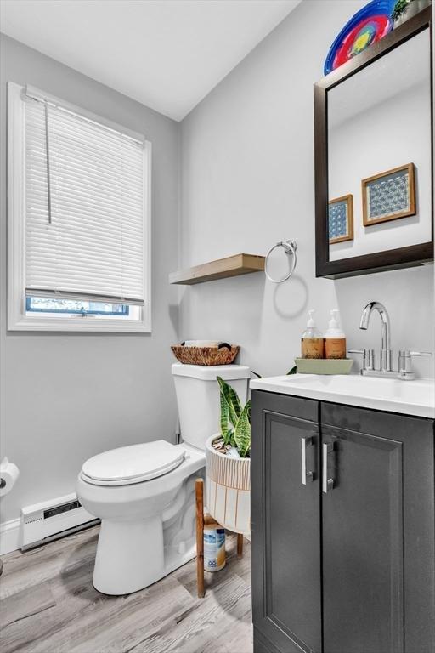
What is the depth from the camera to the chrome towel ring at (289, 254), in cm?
152.4
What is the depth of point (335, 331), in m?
1.233
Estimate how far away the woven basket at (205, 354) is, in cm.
174.2
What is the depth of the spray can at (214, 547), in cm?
143.8
